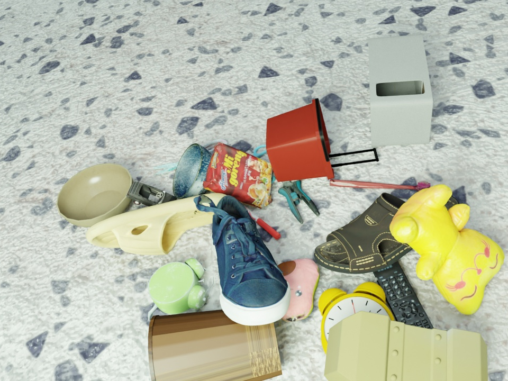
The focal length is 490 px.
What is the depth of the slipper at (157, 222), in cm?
87.4
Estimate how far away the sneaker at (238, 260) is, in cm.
74.5
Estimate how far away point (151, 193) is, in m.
0.929
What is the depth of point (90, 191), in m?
0.951
